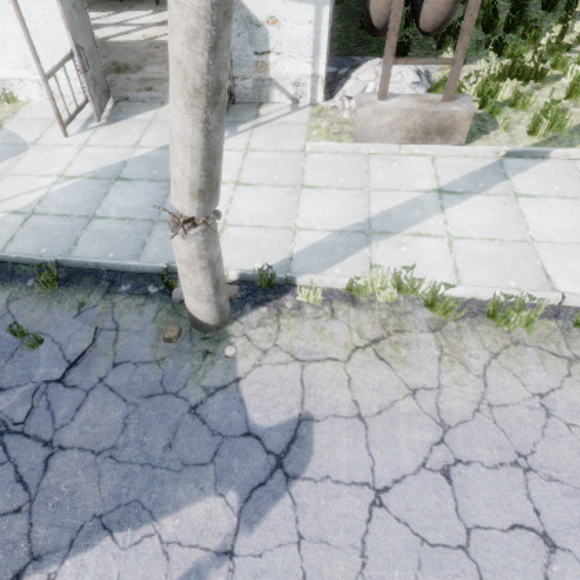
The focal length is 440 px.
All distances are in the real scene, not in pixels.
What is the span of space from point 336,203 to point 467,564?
15.0 ft

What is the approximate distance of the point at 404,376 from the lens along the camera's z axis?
4560mm

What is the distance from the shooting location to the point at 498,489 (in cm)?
384

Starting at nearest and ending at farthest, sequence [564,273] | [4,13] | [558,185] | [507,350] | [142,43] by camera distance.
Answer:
[507,350], [564,273], [558,185], [4,13], [142,43]

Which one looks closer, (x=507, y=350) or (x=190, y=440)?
(x=190, y=440)

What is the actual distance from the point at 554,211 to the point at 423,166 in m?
1.88

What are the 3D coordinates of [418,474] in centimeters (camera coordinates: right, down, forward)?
(107, 159, 389)

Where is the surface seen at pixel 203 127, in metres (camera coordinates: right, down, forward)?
(-0.63, -1.15, 3.12)

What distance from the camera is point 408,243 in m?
5.95

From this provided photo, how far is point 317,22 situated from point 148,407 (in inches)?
274

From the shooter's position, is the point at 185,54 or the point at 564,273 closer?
the point at 185,54

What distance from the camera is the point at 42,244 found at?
231 inches

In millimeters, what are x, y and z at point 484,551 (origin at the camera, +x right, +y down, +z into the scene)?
(1459, 2007, 3513)

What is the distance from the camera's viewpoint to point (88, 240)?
5.92m

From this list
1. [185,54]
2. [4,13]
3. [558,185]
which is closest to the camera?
[185,54]

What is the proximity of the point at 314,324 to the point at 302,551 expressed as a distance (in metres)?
2.29

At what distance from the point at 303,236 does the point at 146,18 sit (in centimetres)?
1022

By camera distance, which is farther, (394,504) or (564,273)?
(564,273)

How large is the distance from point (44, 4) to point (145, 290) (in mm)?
6312

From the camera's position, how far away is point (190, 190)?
348 cm

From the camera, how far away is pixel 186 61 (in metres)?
2.79

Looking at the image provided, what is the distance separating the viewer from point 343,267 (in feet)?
18.4

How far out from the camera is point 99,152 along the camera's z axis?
7.54 metres
